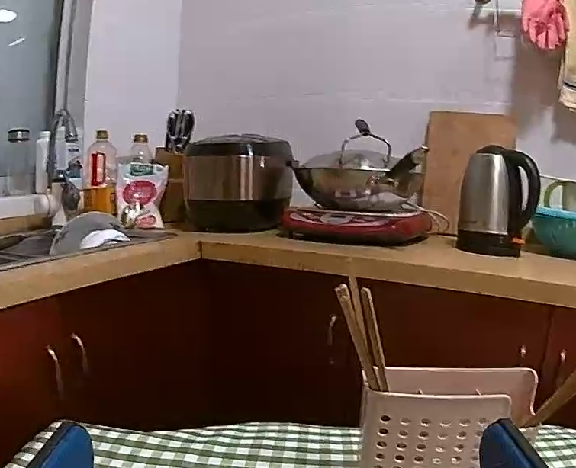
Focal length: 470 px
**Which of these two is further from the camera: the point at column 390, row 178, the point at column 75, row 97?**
the point at column 75, row 97

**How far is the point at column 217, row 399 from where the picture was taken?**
1.053 metres

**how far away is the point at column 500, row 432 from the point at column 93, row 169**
1.283 metres

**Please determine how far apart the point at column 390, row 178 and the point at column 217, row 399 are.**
0.638 metres

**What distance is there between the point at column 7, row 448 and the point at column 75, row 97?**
1.146 metres

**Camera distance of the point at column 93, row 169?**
1.216 metres

